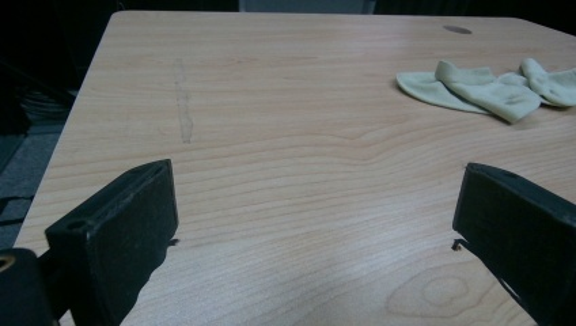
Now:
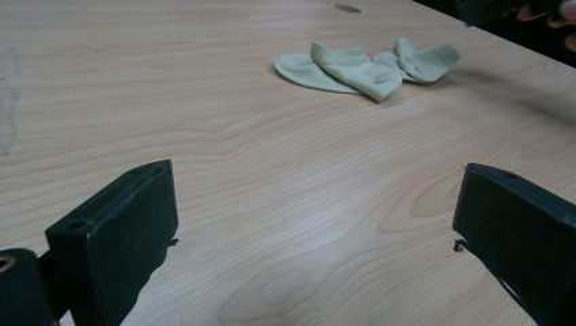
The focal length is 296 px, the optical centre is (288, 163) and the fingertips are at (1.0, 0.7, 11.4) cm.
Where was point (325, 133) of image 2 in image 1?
[458, 150]
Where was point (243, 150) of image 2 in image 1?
[381, 157]
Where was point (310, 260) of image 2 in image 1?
[467, 269]
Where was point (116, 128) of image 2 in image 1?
[266, 128]
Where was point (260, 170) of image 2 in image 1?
[400, 178]
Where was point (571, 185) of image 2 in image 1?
out of view
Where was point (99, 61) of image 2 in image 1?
[242, 71]
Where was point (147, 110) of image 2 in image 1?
[289, 115]
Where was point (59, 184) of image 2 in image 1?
[231, 170]
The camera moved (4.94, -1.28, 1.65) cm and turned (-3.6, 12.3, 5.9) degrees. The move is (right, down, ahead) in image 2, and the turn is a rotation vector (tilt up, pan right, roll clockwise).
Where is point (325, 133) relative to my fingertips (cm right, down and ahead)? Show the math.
Match in image 1: (458, 150)
Lens distortion: small
Without the rotation = (458, 150) rotated by (3.6, -12.3, -5.9) degrees = (380, 120)
Parallax in x = 380 − 325 = 55 px
Pixels from centre = 380 − 288 = 92 px
Depth = (focal length × move right − pixels from centre × move ahead) / parallax = (296 × 4.94 − 92 × 1.65) / 55 = (1462.24 − 151.8) / 55 = 1310.44 / 55 = 23.8 cm
Right of the camera = (x − centre x) × depth / focal length = (325 − 288) × 23.8 / 296 = 3.0 cm
Down from the camera = (y − centre y) × depth / focal length = (133 − 163) × 23.8 / 296 = -2.4 cm
From the fingertips = (right, down, depth) − fingertips = (3.0, -2.4, 23.8) − (1.0, 0.7, 11.4) = (2.0, -3.1, 12.4) cm
Would the fingertips close on that exact spot? no
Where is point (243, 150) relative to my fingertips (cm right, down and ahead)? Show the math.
Match in image 1: (381, 157)
Lens distortion: small
Without the rotation = (381, 157) rotated by (3.6, -12.3, -5.9) degrees = (313, 133)
Parallax in x = 313 − 243 = 70 px
Pixels from centre = 313 − 288 = 25 px
Depth = (focal length × move right − pixels from centre × move ahead) / parallax = (296 × 4.94 − 25 × 1.65) / 70 = (1462.24 − 41.25) / 70 = 1420.99 / 70 = 20.3 cm
Right of the camera = (x − centre x) × depth / focal length = (243 − 288) × 20.3 / 296 = -3.1 cm
Down from the camera = (y − centre y) × depth / focal length = (150 − 163) × 20.3 / 296 = -0.9 cm
From the fingertips = (right, down, depth) − fingertips = (-3.1, -0.9, 20.3) − (1.0, 0.7, 11.4) = (-4.1, -1.6, 8.9) cm
Would the fingertips close on that exact spot? no
